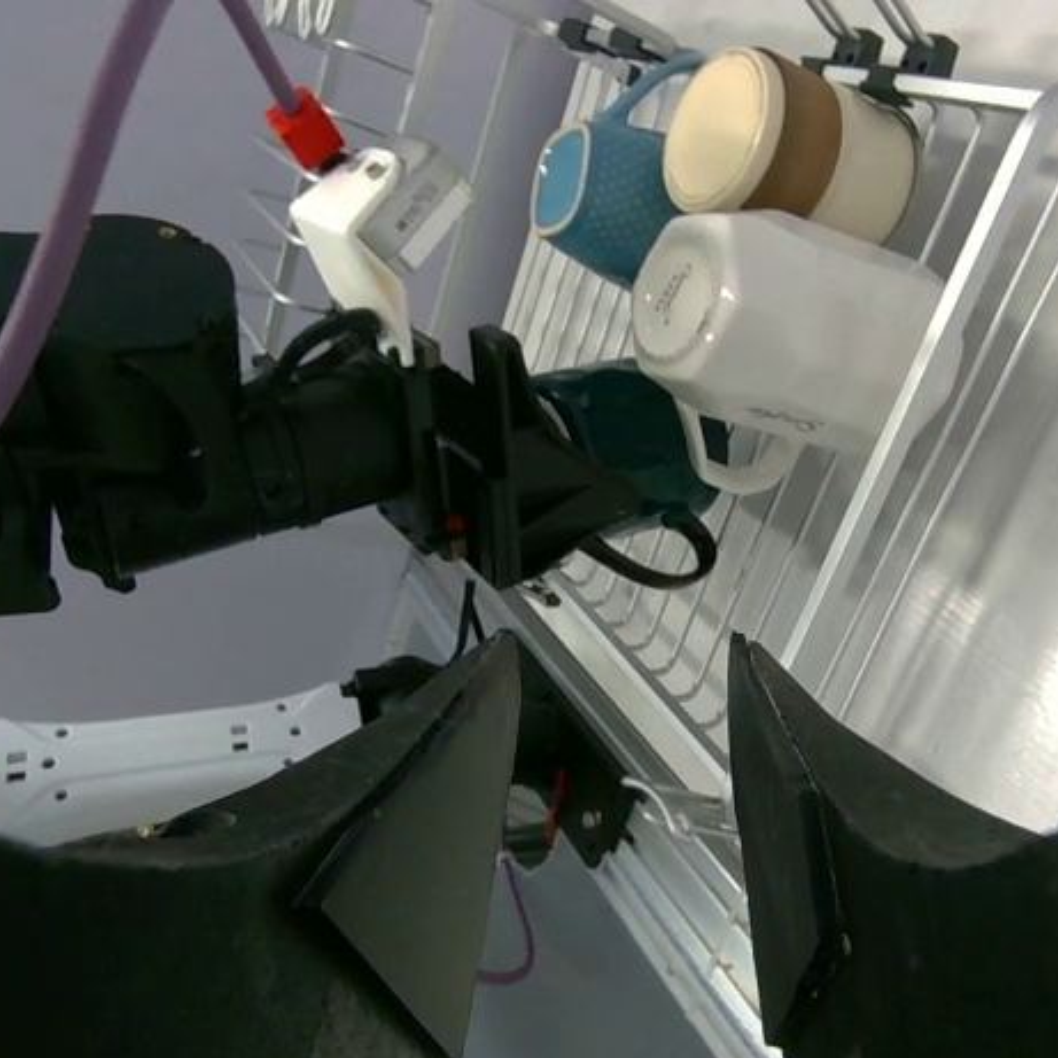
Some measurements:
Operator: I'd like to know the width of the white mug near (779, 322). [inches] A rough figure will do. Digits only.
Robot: 4
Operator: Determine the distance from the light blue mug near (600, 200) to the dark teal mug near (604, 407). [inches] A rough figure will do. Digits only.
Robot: 4
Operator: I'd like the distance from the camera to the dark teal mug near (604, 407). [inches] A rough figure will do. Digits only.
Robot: 17
